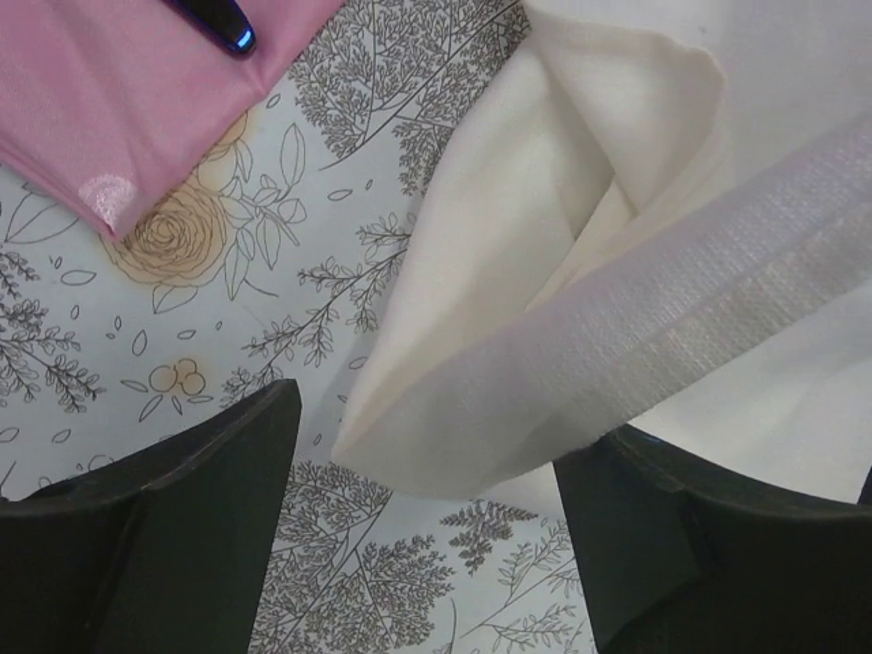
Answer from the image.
Input: Determine which is closer to the fingertips between the napkin at pixel (577, 239) and the cloth at pixel (116, 96).
Output: The napkin.
